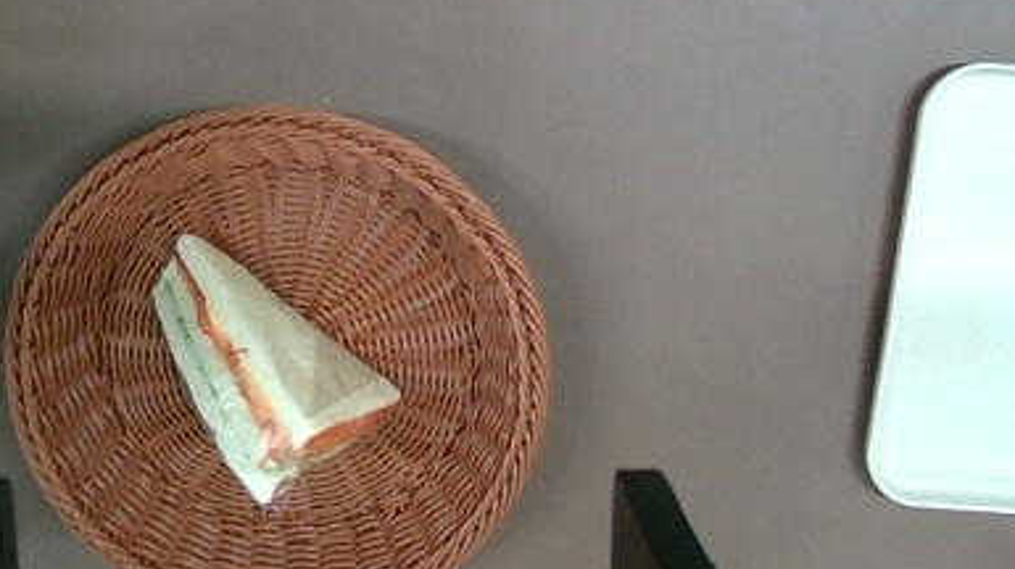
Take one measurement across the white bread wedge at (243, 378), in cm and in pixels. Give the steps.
Real size ≈ 7.4 cm
Edges: (208, 425), (297, 310)
Apparent size = √((297 - 208)² + (425 - 310)²) = 145 px
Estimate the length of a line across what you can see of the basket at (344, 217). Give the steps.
Real size ≈ 29.1 cm
Edges: (6, 364), (547, 364)
Apparent size = 547 - 6 = 541 px
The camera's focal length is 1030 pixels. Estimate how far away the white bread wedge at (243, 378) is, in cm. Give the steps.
Depth = focal length · real size / apparent size = 1030 · 7.4 / 145 = 52.6 cm
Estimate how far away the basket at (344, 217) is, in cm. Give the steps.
Depth = focal length · real size / apparent size = 1030 · 29.1 / 541 = 55.4 cm
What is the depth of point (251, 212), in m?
0.576
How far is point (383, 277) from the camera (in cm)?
58.1
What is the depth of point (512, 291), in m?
0.539
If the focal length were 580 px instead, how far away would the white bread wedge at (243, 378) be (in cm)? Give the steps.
Depth = focal length · real size / apparent size = 580 · 7.4 / 145 = 29.6 cm
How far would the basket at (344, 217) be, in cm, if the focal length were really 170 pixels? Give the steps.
Depth = focal length · real size / apparent size = 170 · 29.1 / 541 = 9.1 cm
